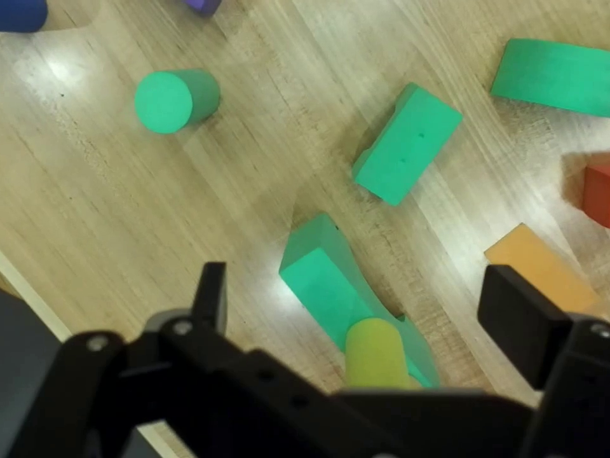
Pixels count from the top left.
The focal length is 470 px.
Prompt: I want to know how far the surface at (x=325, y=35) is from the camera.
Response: 0.336 m

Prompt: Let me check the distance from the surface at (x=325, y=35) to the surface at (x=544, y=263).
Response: 0.230 m

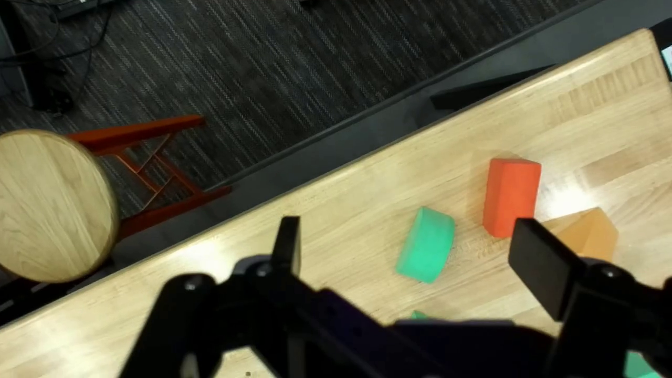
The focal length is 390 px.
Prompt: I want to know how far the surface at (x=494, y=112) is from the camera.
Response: 0.398 m

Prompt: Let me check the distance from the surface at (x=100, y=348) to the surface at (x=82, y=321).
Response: 0.042 m

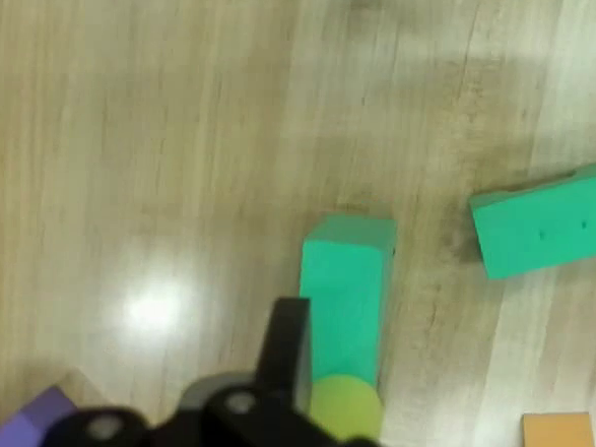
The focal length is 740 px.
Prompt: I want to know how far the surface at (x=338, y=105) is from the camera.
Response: 0.398 m

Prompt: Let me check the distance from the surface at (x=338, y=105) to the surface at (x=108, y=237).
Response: 0.154 m

